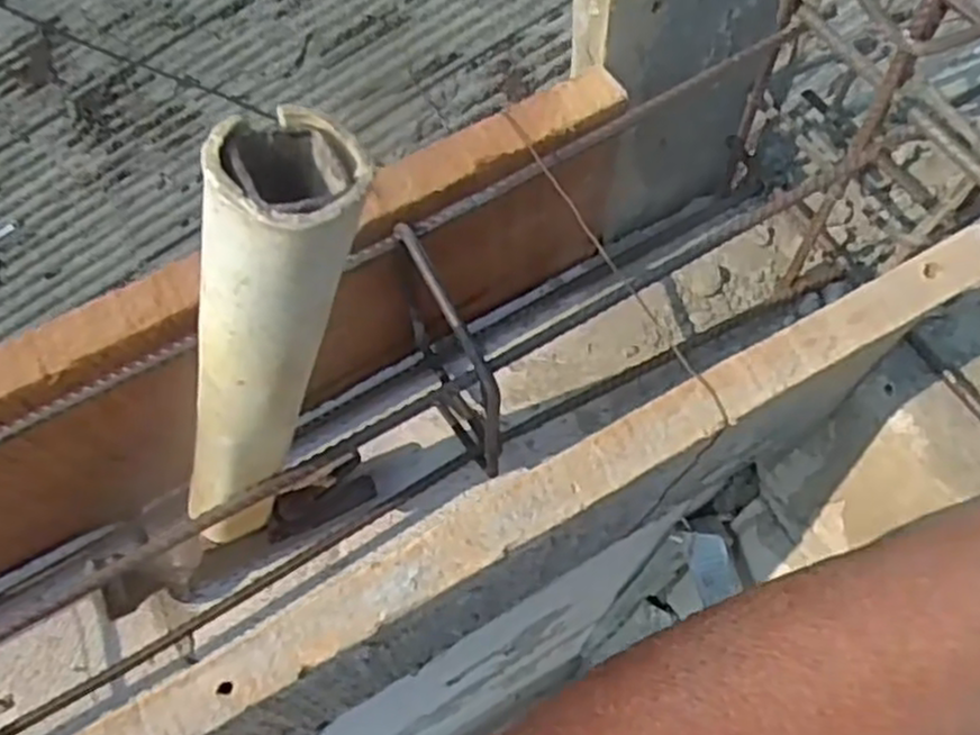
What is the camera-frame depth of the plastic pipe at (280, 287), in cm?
22.3
